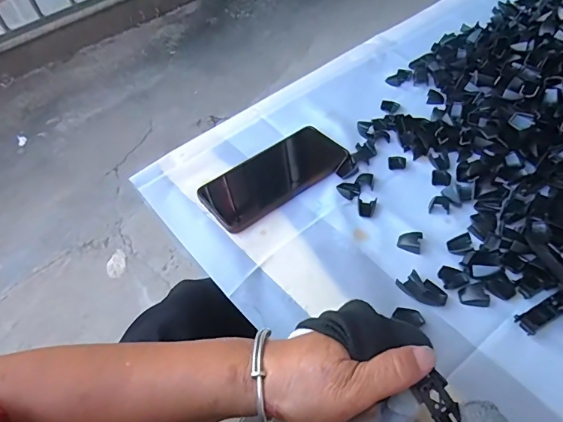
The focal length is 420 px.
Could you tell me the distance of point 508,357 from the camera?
330 millimetres

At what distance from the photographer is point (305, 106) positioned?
559mm

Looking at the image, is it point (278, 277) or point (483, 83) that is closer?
point (278, 277)

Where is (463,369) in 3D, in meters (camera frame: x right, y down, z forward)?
(0.141, 0.123, 0.327)

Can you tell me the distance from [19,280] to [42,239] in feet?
0.368

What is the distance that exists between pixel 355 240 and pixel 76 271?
82.3cm

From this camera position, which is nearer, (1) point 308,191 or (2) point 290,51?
(1) point 308,191

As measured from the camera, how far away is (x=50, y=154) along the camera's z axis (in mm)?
1262

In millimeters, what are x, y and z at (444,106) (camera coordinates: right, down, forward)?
(203, -130, 528)

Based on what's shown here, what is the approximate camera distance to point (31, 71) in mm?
1456

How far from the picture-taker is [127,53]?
4.996 ft

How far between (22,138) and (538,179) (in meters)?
1.356

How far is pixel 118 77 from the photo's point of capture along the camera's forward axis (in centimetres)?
147.5

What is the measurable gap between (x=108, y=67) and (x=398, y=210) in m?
1.386

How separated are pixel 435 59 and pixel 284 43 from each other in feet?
3.554

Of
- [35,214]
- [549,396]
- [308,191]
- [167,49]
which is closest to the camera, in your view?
[549,396]

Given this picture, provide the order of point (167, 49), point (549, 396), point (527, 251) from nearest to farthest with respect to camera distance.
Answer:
point (549, 396)
point (527, 251)
point (167, 49)

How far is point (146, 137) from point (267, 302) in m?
1.006

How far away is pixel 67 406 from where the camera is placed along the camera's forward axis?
0.840 ft

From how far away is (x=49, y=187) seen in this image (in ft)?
3.858

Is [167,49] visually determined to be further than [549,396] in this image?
Yes

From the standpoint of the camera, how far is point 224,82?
143.1 cm

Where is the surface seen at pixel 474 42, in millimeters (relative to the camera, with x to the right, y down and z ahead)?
(261, -228, 573)
